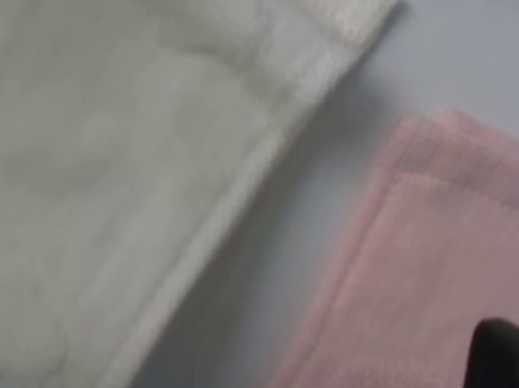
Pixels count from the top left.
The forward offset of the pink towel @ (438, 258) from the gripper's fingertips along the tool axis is 5.6 centimetres.
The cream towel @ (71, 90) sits 8.1 centimetres from the gripper's fingertips.
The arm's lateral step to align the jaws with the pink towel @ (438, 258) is 6.8 centimetres to the right.
